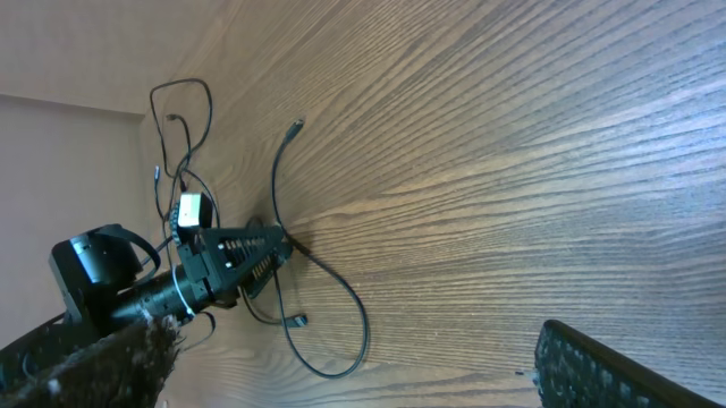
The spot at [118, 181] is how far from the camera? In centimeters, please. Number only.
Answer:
89.0
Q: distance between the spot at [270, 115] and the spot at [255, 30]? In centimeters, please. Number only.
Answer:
13.2
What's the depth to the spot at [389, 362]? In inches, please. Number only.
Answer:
14.1
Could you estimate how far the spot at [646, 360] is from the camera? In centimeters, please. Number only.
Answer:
21.6
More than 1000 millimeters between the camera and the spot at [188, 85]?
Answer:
No.
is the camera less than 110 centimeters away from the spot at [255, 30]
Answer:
Yes.
